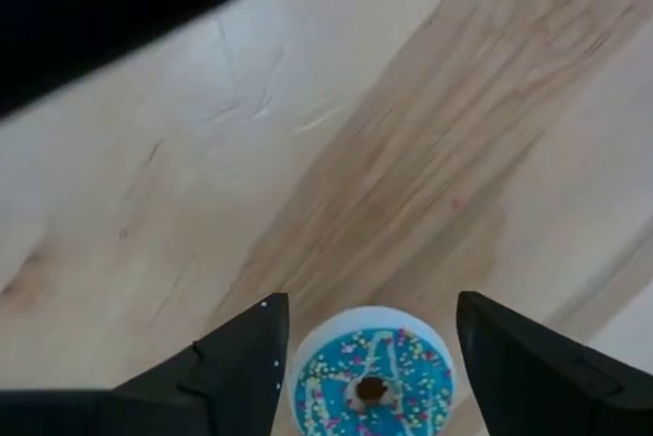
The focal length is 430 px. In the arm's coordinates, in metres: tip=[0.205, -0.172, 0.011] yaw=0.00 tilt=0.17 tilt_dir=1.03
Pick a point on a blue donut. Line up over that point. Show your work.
Blue donut: at (372, 390)
Where the gripper would land: (365, 288)
Gap right in the picture ≈ 0.000 m
Gap up in the picture ≈ -0.025 m
Picture right, in the arm's axes = (cos(yaw), sin(yaw)) = (cos(0.00), sin(0.00)) = (1.000, 0.000)
Picture up, in the arm's axes = (-sin(yaw), cos(yaw)) = (0.000, 1.000)
Move = gap right × picture right + gap up × picture up = 0.000 × (1.000, 0.000) + (-0.025) × (0.000, 1.000) = (0.000, -0.025) m
Goal = tip + move = (0.205, -0.172) + (0.000, -0.025) = (0.205, -0.197) m
Length of the move = √(0.000² + (-0.025)²) = 0.025 m
Lined up before moving (within 0.02 m)? 0.025 ≥ 0.02, so no
